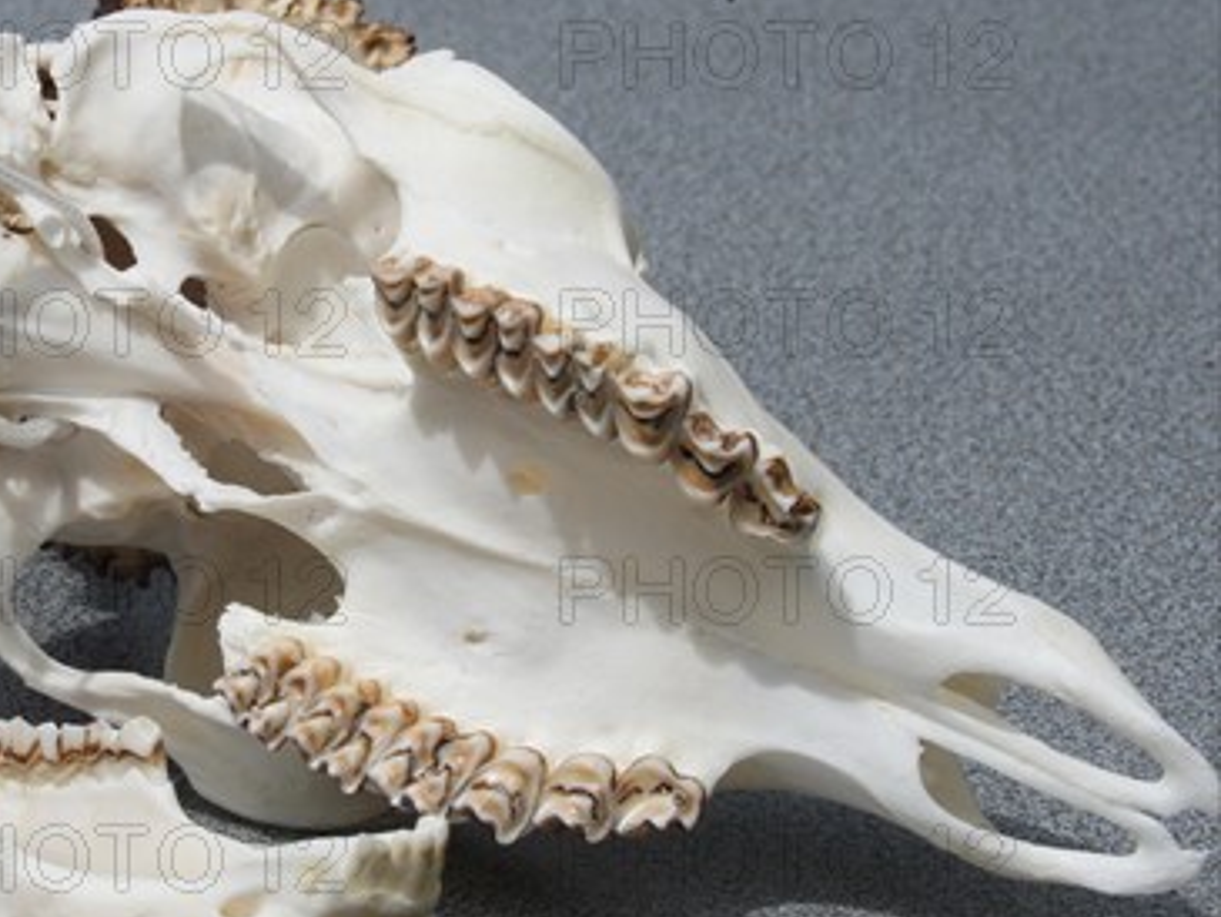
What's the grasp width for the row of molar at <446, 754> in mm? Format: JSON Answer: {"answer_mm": 11}
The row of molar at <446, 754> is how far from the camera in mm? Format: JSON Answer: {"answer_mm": 604}
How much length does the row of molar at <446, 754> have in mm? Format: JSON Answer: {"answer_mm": 58}
